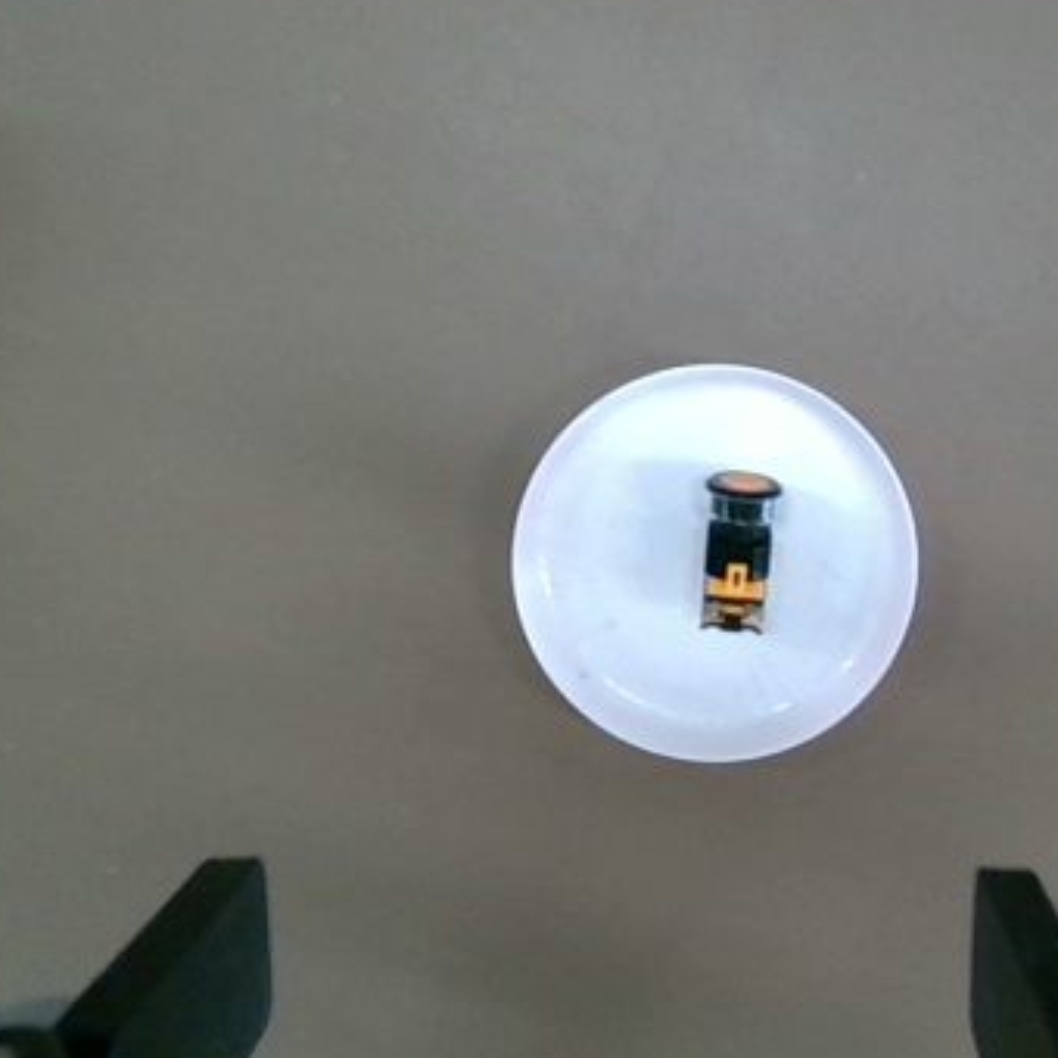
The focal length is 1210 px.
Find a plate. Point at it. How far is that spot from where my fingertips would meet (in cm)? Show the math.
Where the fingertips would meet: at (631, 897), depth: about 16.4 cm
Plate: at (617, 502), depth: about 55.9 cm
Ahead = object depth - fingertip depth = 55.9 - 16.4 = 39.5 cm
Right of the fingertips: about -3.2 cm
Down from the fingertips: about -4.0 cm
Distance = sqrt(ahead^2 + right^2 + down^2) = sqrt(39.5^2 + (-3.2)^2 + (-4.0)^2) = 39.8 cm
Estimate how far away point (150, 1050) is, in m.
0.118
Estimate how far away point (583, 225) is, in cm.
55.1
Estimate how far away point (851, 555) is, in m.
0.561
